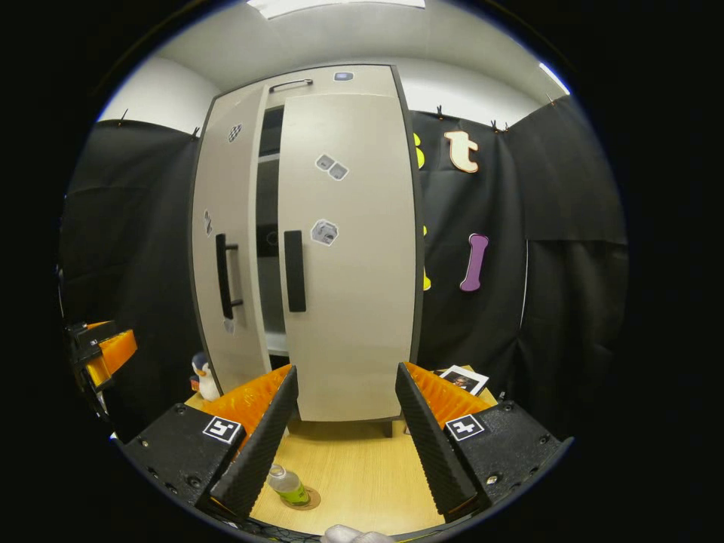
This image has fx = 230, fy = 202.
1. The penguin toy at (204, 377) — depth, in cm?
51.5 cm
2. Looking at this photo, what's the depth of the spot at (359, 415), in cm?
43.9 cm
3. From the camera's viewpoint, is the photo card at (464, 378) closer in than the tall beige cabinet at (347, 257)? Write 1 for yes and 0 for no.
0
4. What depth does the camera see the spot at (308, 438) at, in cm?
45.6 cm
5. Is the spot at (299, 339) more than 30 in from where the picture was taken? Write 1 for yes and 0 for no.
0
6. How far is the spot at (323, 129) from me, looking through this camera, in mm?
380 mm
